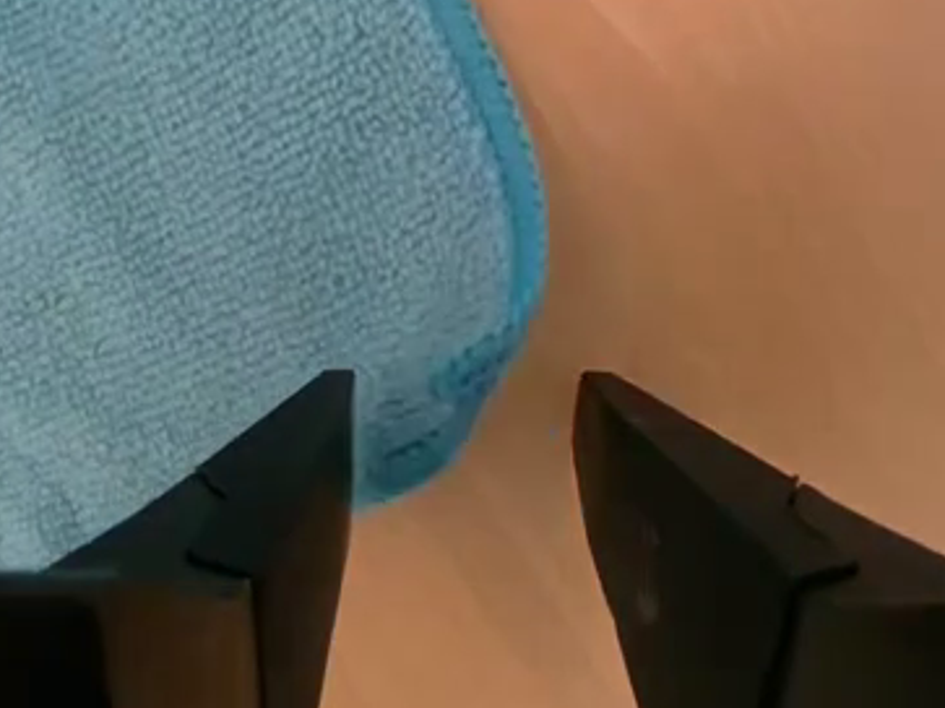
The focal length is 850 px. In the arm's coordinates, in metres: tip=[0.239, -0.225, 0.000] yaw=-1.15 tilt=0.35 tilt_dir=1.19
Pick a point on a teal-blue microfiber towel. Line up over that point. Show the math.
Teal-blue microfiber towel: at (45, 157)
Going straight down, the gripper lands at: (471, 412)
Gap right in the image ≈ -0.062 m
Gap up in the image ≈ 0.034 m
Image right, in the arm's axes = (cos(yaw), sin(yaw)) = (cos(-1.15), sin(-1.15)) = (0.408, -0.913)
Image up, in the arm's axes = (-sin(yaw), cos(yaw)) = (0.913, 0.408)
Move = gap right × image right + gap up × image up = -0.062 × (0.408, -0.913) + 0.034 × (0.913, 0.408) = (0.006, 0.070) m
Goal = tip + move = (0.239, -0.225) + (0.006, 0.070) = (0.245, -0.155) m
Distance to move = √(0.006² + 0.070²) = 0.070 m
Lined up to begin with (within 0.02 m)? 0.070 ≥ 0.02, so no
